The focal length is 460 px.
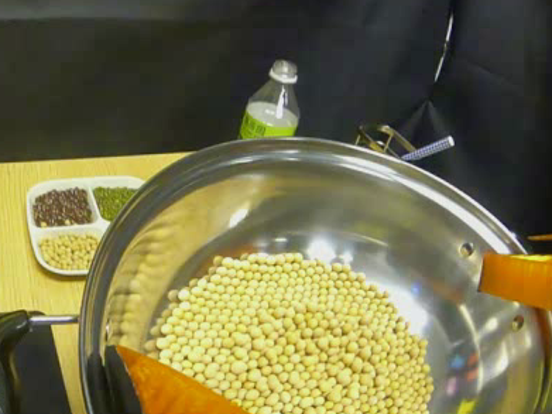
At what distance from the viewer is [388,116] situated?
793mm

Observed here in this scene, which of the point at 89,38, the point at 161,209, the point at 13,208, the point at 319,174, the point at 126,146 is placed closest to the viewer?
the point at 161,209

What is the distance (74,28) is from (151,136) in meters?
0.222

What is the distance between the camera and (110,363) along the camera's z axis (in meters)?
0.129

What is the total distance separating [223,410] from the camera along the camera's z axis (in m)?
0.109

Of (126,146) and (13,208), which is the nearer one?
(13,208)

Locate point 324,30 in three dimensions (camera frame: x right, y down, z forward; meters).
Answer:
(0.096, -0.287, 0.646)

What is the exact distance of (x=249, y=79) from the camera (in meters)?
0.640

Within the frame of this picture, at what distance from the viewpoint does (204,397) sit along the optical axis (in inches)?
4.51

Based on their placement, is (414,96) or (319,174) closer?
(319,174)

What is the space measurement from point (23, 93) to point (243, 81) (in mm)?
315

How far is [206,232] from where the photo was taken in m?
0.237

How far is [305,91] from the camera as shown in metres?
0.688

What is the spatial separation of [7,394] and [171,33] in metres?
0.564

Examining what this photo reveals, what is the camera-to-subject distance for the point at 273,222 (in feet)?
0.867

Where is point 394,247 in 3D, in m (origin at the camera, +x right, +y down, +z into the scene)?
(0.079, 0.029, 0.284)

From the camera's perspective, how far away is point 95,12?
48.2 cm

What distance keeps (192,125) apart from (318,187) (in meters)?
0.434

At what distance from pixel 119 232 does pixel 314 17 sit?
1.889ft

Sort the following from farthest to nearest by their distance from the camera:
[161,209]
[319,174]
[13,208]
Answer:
[13,208]
[319,174]
[161,209]

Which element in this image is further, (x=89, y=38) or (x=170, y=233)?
(x=89, y=38)

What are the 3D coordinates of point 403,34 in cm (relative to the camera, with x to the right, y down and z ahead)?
(24.7, -30.2, 70.7)

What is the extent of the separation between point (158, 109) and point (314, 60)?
0.255m
